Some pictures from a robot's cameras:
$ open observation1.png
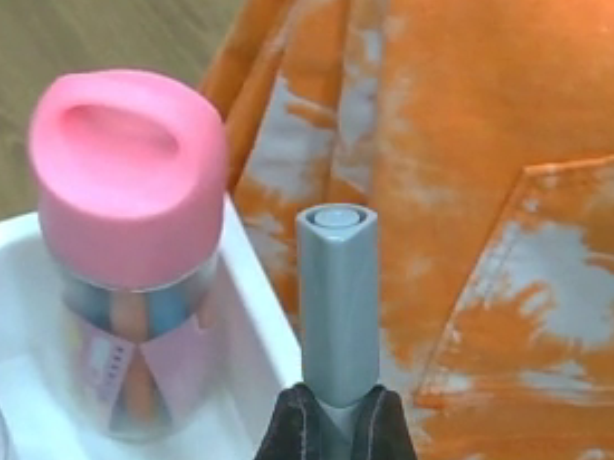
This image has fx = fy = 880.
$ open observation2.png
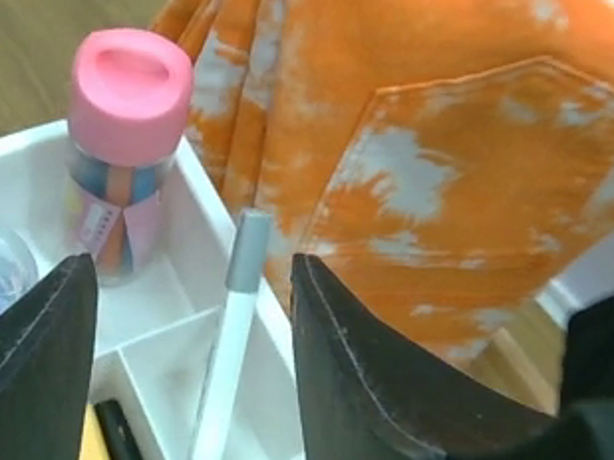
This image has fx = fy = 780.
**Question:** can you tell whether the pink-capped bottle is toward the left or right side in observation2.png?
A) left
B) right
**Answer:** A

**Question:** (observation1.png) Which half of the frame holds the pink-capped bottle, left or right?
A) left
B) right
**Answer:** A

